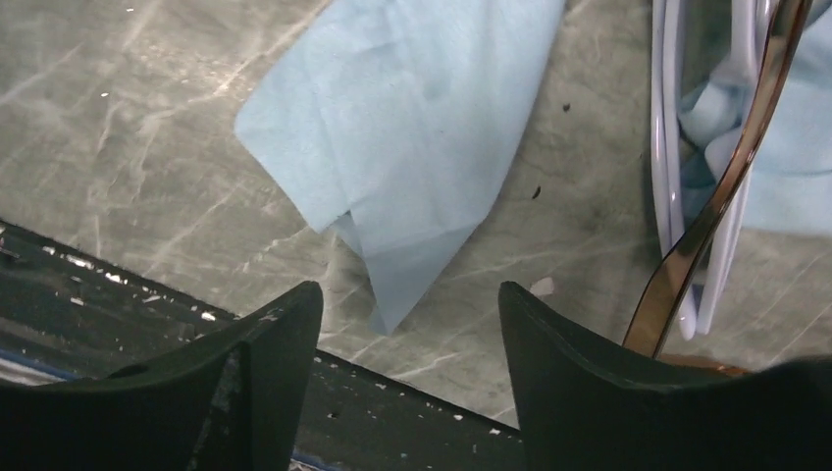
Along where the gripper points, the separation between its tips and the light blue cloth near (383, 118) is 4 cm.
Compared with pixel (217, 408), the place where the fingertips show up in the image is higher.
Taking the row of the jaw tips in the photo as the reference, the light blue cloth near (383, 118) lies above it.
